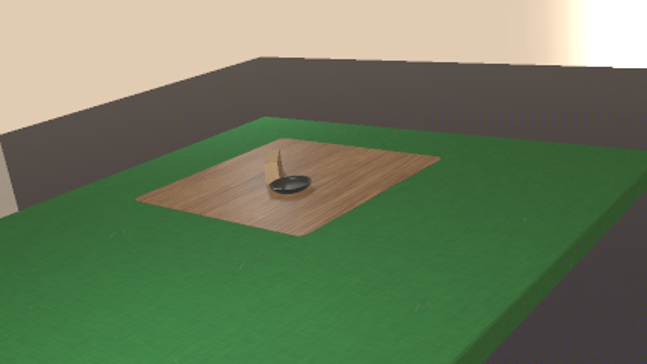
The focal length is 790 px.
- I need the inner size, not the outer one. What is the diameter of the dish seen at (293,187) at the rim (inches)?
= 2.1
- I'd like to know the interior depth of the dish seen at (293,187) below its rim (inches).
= 0.3
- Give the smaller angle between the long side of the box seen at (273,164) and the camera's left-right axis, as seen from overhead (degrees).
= 90
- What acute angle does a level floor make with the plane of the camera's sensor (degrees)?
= 71
